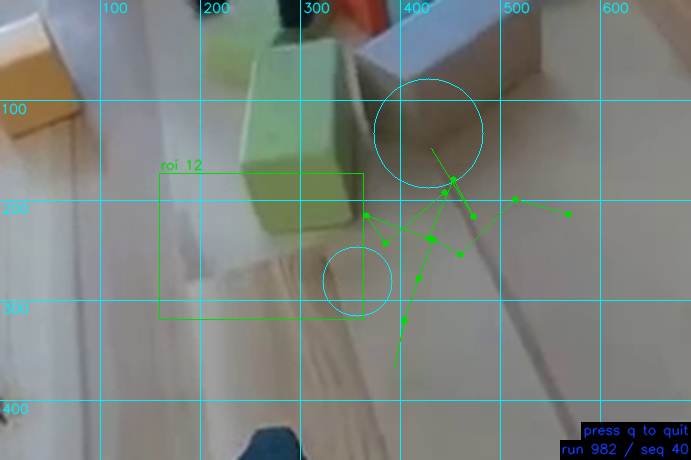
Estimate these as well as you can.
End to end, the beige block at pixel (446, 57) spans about 69 millimeters.
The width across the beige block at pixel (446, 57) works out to 40 millimeters.
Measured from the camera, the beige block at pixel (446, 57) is 299 millimeters away.
